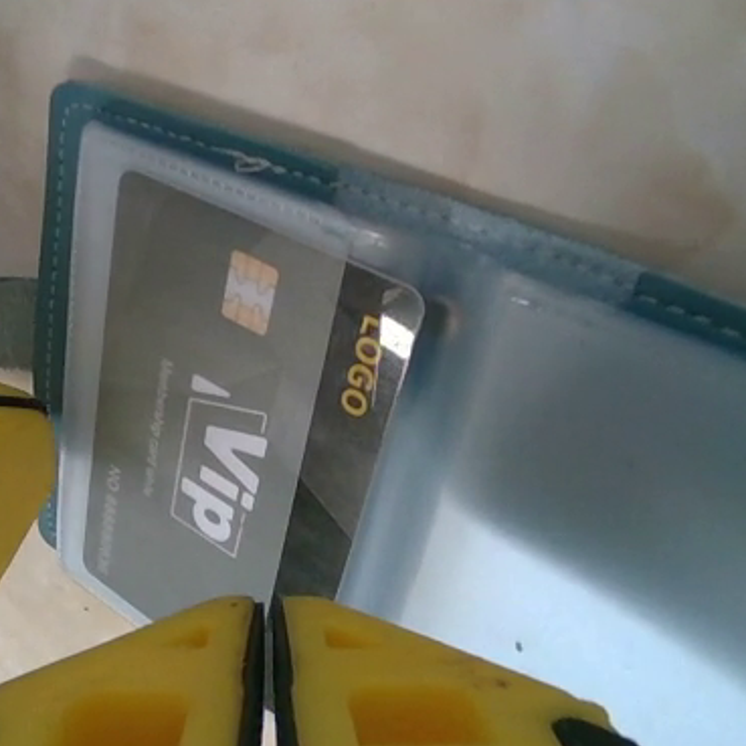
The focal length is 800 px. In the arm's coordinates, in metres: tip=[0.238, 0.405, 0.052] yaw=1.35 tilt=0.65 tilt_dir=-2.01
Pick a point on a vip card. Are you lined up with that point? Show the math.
Vip card: at (225, 407)
Spot straight below the gripper: (393, 521)
Gap right in the picture: about -0.029 m
Gap up in the picture: about 0.012 m
Picture right, in the arm's axes = (cos(yaw), sin(yaw)) = (cos(1.35), sin(1.35)) = (0.219, 0.976)
Picture up, in the arm's axes = (-sin(yaw), cos(yaw)) = (-0.976, 0.219)
Move = gap right * picture right + gap up * picture up = -0.029 * (0.219, 0.976) + 0.012 * (-0.976, 0.219) = (-0.018, -0.026) m
New position = tip + move = (0.238, 0.405) + (-0.018, -0.026) = (0.220, 0.379) m
Length of the move = sqrt((-0.018)^2 + (-0.026)^2) = 0.032 m
Lined up (within 0.02 m)? 0.032 >= 0.02, so no
